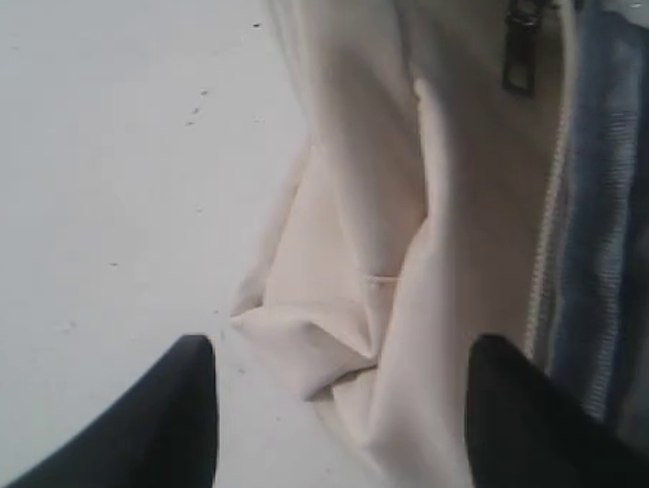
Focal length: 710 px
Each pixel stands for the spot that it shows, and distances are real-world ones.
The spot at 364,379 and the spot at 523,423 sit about 0.125 m from each other.
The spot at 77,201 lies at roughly 0.341 m from the camera.
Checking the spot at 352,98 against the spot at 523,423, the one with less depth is the spot at 523,423.
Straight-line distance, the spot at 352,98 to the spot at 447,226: 0.039 m.
